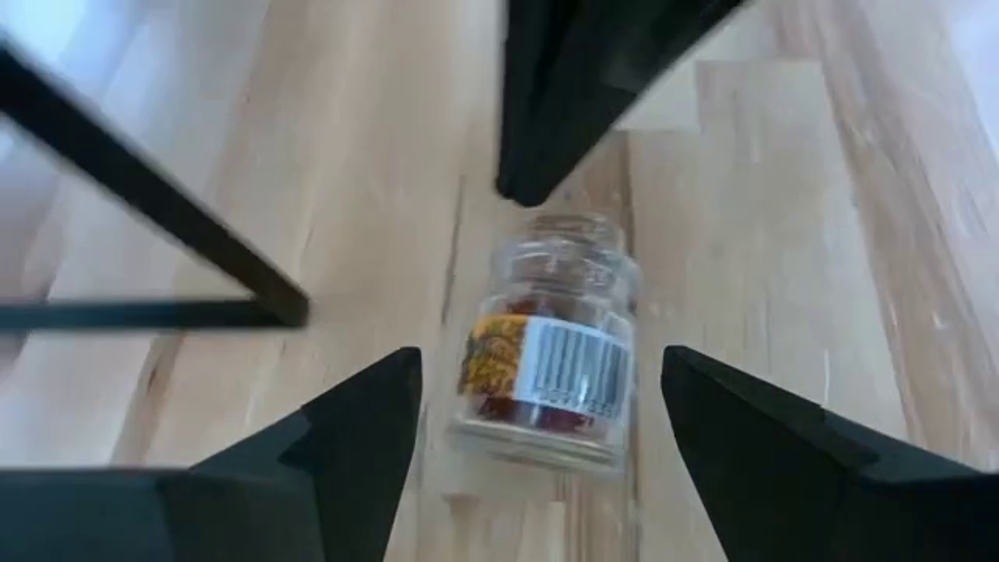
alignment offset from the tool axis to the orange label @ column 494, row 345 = Left by 1.2 cm, then up by 0.6 cm
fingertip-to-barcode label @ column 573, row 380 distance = 0.7 cm
